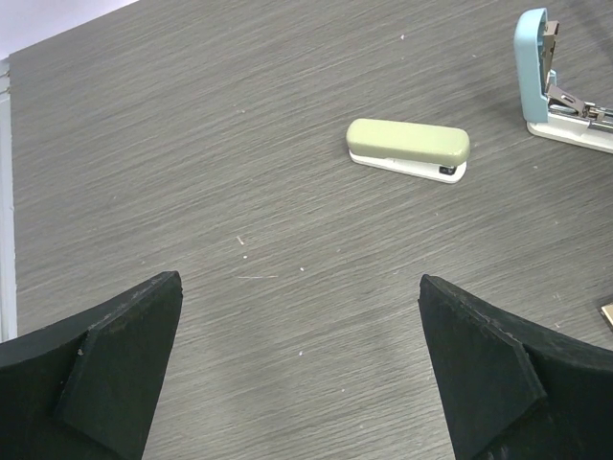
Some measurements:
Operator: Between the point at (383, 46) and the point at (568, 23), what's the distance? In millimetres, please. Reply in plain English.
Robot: It's about 180 mm.
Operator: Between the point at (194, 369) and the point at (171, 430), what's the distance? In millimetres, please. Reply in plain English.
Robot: It's about 52 mm.
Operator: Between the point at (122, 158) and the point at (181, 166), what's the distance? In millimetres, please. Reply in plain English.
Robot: It's about 74 mm.
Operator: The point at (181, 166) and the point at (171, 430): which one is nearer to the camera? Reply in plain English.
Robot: Pretty sure it's the point at (171, 430).
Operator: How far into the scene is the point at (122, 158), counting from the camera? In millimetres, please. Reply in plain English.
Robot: I'd say 452 mm.
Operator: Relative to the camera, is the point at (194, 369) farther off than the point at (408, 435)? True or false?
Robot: True
